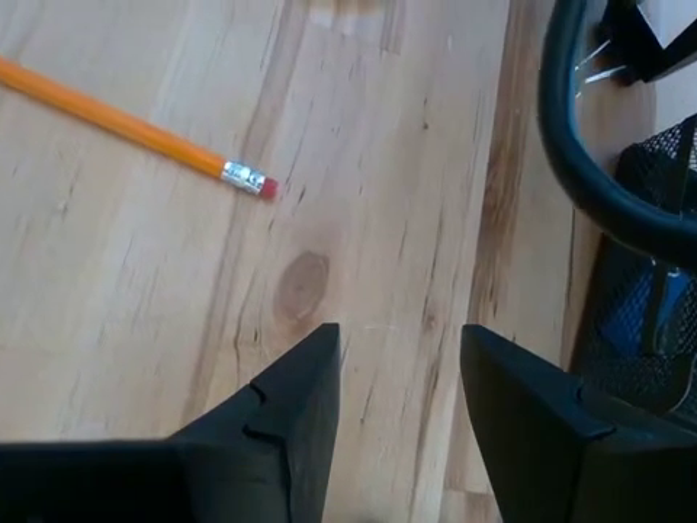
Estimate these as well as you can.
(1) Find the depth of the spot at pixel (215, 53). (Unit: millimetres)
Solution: 177
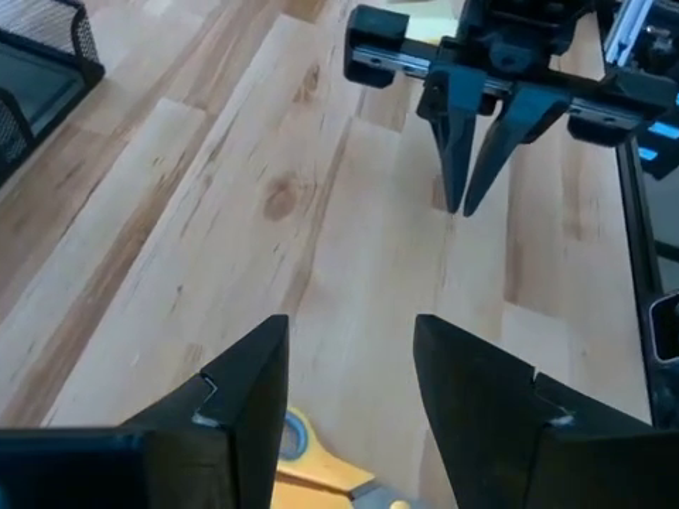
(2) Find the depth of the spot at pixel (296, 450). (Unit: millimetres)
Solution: 228
